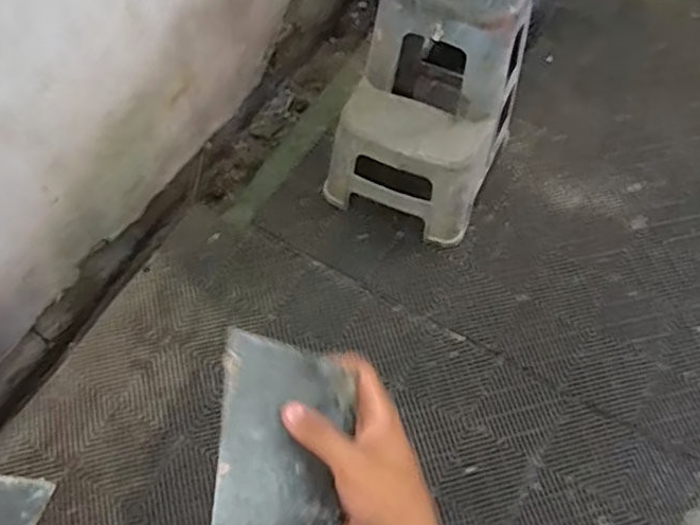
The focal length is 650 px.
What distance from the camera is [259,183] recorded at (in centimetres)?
197.4

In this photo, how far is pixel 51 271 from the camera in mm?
1656

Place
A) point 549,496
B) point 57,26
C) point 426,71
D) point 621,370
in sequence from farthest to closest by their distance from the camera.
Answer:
point 426,71 → point 621,370 → point 549,496 → point 57,26

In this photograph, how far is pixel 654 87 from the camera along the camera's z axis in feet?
7.17

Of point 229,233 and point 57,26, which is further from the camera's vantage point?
point 229,233

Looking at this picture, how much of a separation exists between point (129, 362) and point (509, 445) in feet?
3.38

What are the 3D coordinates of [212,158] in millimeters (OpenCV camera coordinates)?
(-456, -342, 2175)

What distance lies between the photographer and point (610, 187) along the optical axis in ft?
6.51

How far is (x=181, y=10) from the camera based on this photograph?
1684mm

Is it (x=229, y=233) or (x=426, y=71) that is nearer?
(x=229, y=233)

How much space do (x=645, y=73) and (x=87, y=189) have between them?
5.891 ft

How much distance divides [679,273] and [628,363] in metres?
0.33

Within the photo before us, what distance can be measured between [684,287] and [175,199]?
1.54 meters

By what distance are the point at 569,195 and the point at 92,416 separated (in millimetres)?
1495

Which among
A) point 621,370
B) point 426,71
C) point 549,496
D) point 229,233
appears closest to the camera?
point 549,496

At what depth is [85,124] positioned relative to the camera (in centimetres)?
152.8

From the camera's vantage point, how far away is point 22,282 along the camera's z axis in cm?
157.8

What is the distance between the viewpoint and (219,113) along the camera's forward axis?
2.09 meters

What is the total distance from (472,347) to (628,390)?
1.377 feet

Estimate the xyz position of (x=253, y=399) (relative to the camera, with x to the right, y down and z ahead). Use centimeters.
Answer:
(-6.7, 9.6, 44.6)

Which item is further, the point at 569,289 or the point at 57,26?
the point at 569,289

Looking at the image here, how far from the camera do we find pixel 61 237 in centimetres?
163.0

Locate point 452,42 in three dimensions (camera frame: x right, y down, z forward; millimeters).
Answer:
(248, -527, 1614)
